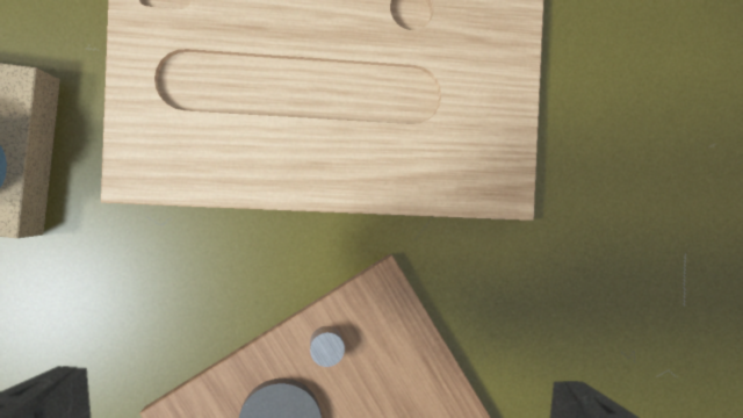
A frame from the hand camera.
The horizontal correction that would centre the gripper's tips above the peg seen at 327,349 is 1.5 cm.
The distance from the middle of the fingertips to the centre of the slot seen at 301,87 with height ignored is 8.9 cm.
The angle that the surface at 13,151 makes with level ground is 0 degrees.
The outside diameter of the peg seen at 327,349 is 1.3 cm.
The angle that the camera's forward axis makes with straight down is 7 degrees.
